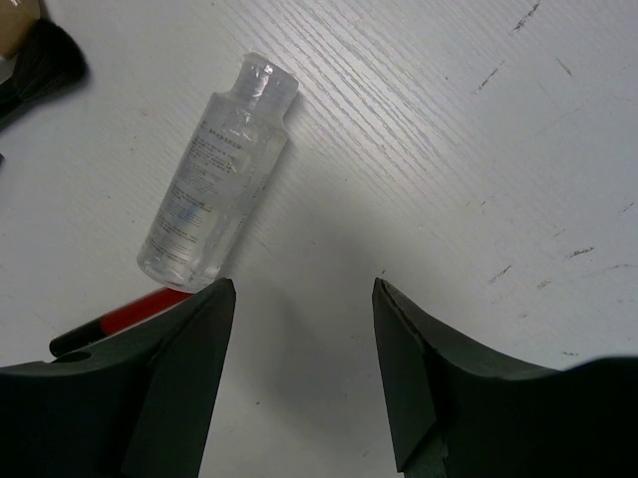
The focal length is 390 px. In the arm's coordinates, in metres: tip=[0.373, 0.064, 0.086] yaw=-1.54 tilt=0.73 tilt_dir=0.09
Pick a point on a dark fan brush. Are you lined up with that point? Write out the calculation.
Dark fan brush: at (50, 64)
Where the gripper would land if it went straight down: (315, 253)
Gap right in the picture ≈ -0.136 m
Gap up in the picture ≈ 0.099 m
Picture right, in the arm's axes = (cos(yaw), sin(yaw)) = (cos(-1.54), sin(-1.54)) = (0.031, -1.000)
Picture up, in the arm's axes = (-sin(yaw), cos(yaw)) = (1.000, 0.031)
Move = gap right × picture right + gap up × picture up = -0.136 × (0.031, -1.000) + 0.099 × (1.000, 0.031) = (0.095, 0.139) m
Target = tip + move = (0.373, 0.064) + (0.095, 0.139) = (0.468, 0.203) m
Length of the move = √(0.095² + 0.139²) = 0.168 m
Lined up (within 0.02 m)? 0.168 ≥ 0.02, so no
